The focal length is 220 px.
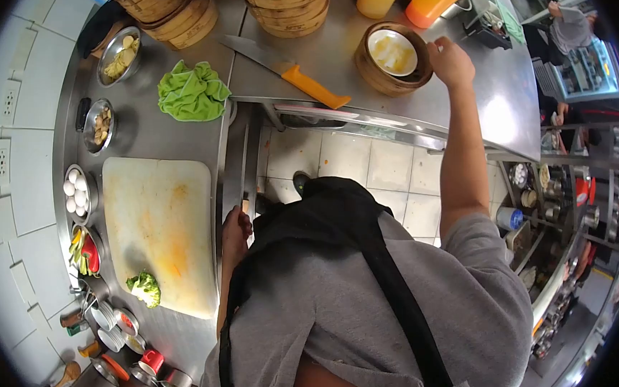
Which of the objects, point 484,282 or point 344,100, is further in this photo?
point 344,100

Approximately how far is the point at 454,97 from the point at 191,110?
51.3 cm

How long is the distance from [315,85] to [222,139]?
0.223 meters

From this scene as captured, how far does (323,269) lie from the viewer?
0.226 m

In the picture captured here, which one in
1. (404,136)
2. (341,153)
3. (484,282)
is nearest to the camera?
(484,282)

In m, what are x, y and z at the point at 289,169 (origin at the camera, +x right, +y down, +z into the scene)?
(-0.116, -0.138, 1.291)

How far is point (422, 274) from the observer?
7.37 inches

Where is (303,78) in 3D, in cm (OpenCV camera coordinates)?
(-1.1, -22.7, 39.6)

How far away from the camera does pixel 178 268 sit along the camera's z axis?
17.09 inches

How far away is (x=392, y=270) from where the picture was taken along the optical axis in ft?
0.657

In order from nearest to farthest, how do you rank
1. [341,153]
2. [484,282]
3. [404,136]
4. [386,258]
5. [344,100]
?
[484,282]
[386,258]
[344,100]
[404,136]
[341,153]

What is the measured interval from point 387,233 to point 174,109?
500 millimetres

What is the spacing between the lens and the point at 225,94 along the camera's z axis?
40.5 centimetres

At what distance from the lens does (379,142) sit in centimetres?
129.1

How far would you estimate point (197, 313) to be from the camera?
0.459 m

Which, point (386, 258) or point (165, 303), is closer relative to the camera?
point (386, 258)

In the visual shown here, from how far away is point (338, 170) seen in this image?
1.319 meters

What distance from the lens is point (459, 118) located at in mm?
293

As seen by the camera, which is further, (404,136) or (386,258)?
(404,136)

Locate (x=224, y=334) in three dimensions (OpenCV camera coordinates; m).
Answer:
(-0.106, 0.181, 0.224)

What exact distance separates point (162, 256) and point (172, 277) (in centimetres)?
5.9

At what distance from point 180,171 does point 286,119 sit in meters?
0.721

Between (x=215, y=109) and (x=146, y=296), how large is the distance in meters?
0.488
